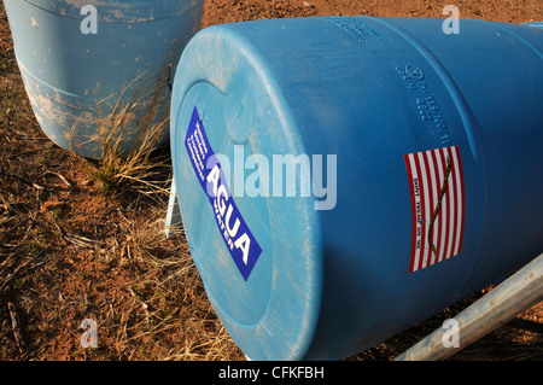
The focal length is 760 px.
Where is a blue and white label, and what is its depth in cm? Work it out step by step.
Location: (221, 198)
Endpoints: (194, 108), (250, 274)
Size in pixels = √((250 - 194)² + (274 - 108)²) = 175 px
Real size ≈ 29.7 cm
Distance = focal length × real size / size in pixels = 760 × 29.7 / 175 = 129.0 cm
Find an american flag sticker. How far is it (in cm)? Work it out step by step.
Location: (436, 205)
Endpoints: (433, 263), (437, 149)
Size in pixels = √((437 - 433)² + (263 - 149)²) = 114 px
Real size ≈ 17.2 cm
Distance = focal length × real size / size in pixels = 760 × 17.2 / 114 = 114.7 cm
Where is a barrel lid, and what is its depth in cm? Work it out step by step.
Location: (269, 221)
Endpoints: (209, 28), (279, 359)
Size in pixels = √((279 - 209)² + (359 - 28)²) = 338 px
Real size ≈ 54.0 cm
Distance = focal length × real size / size in pixels = 760 × 54.0 / 338 = 121.4 cm
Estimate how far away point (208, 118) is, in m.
1.335
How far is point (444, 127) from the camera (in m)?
1.156
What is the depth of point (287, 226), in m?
1.099
